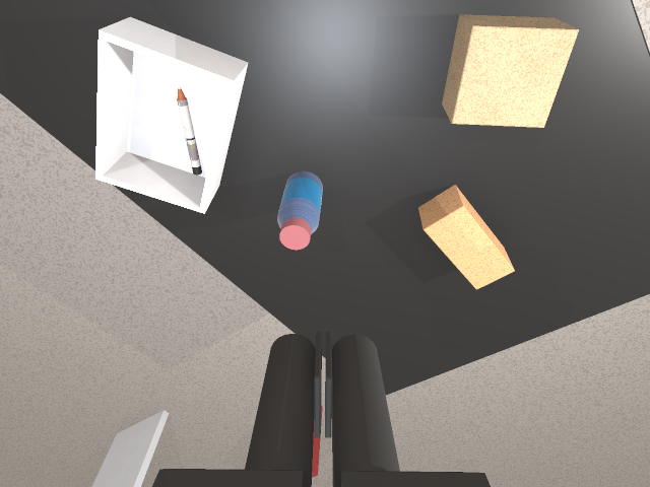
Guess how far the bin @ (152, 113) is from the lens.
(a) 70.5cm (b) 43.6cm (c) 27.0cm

b

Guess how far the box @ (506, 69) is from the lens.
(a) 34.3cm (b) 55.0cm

a

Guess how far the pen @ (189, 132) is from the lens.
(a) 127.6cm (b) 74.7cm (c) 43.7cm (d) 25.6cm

c

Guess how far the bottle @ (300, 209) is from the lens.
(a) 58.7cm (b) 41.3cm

b

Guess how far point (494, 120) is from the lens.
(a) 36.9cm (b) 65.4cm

a

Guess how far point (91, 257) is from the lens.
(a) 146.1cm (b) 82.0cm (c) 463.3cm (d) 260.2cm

a

